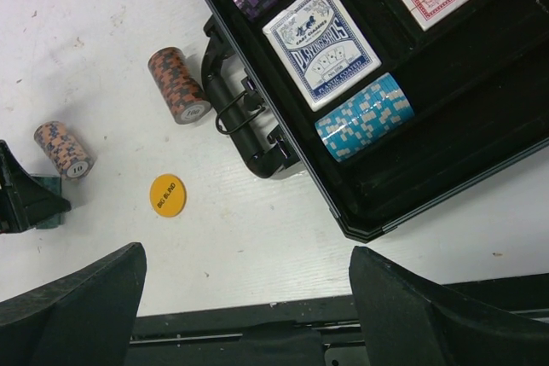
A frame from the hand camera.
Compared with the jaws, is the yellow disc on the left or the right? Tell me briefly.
Left.

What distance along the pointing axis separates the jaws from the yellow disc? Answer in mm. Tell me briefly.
192 mm more.

